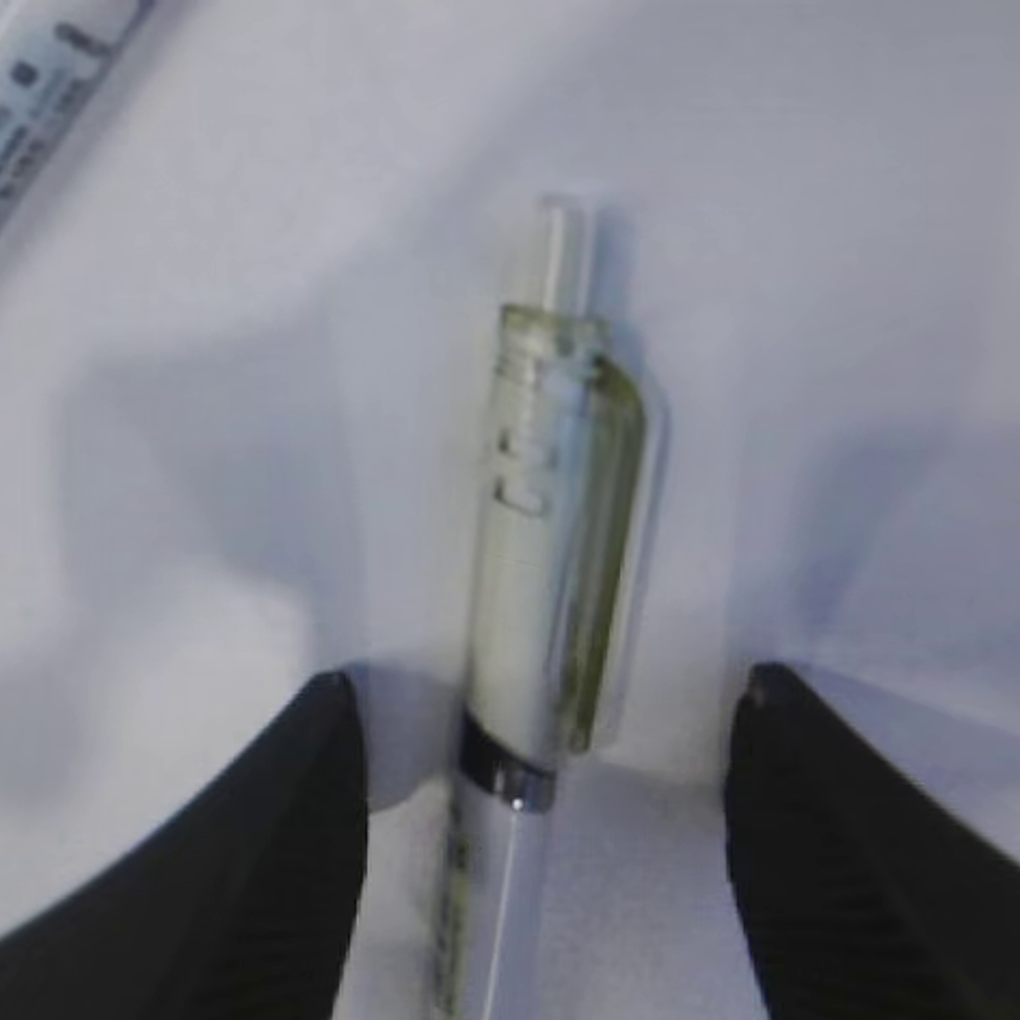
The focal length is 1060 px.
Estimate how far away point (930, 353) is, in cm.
11.1
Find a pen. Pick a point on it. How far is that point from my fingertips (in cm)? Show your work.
Where the fingertips would meet: pixel (538, 699), depth ≈ 12.1 cm
Pen: pixel (567, 411), depth ≈ 10.9 cm
Ahead = object depth - fingertip depth = 10.9 - 12.1 = -1.2 cm
Right of the fingertips ≈ 0.3 cm
Down from the fingertips ≈ -3.2 cm
Distance = √(ahead² + right² + down²) = √((-1.2)² + 0.3² + (-3.2)²) = 3.4 cm
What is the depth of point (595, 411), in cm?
11.0
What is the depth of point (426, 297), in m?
0.112
